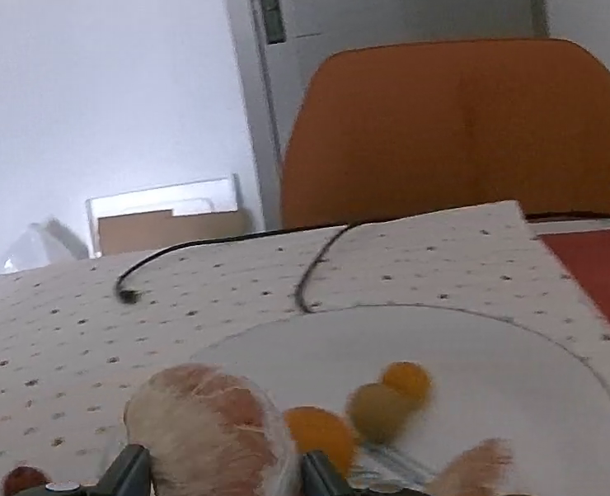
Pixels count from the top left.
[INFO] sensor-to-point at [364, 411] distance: 26.3cm
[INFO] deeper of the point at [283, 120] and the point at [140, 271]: the point at [283, 120]
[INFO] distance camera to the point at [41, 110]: 170.1cm
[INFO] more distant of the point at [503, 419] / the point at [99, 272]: the point at [99, 272]
